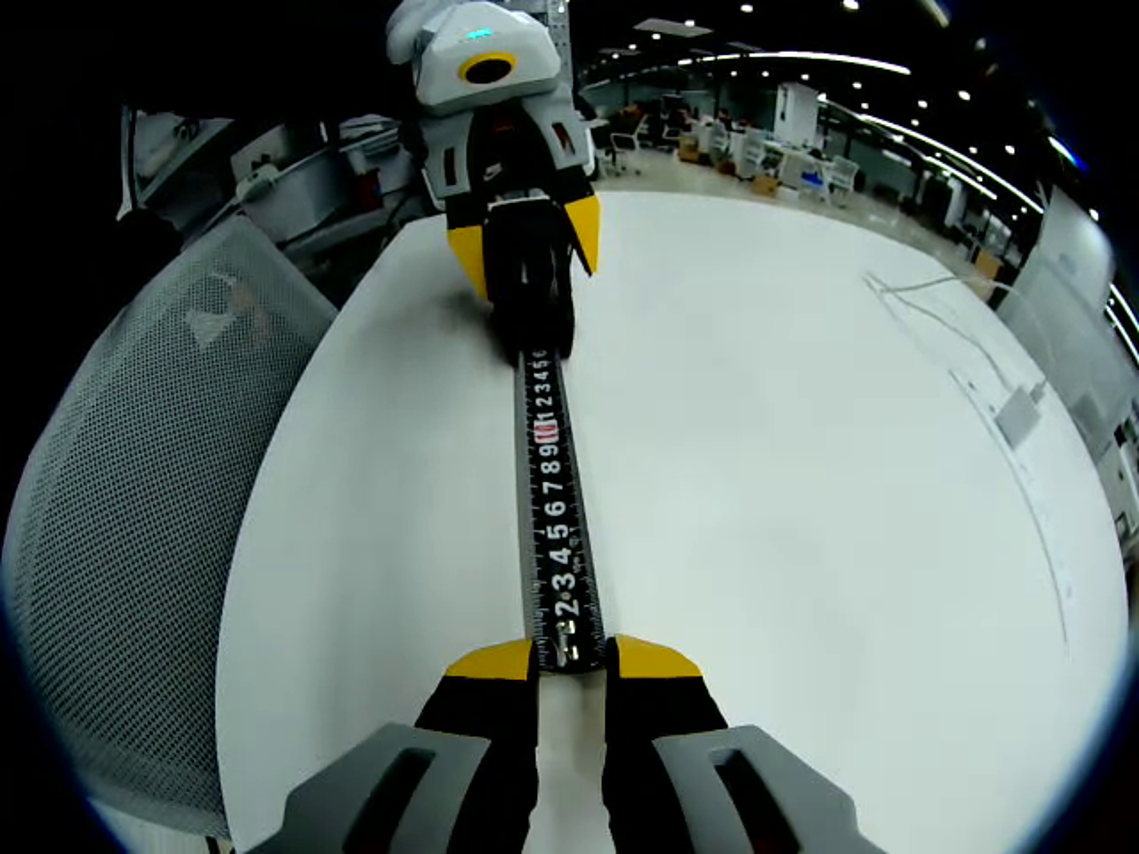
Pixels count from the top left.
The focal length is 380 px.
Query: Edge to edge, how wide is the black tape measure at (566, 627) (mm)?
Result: 24 mm
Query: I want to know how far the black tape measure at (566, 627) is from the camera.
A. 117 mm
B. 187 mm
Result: A.
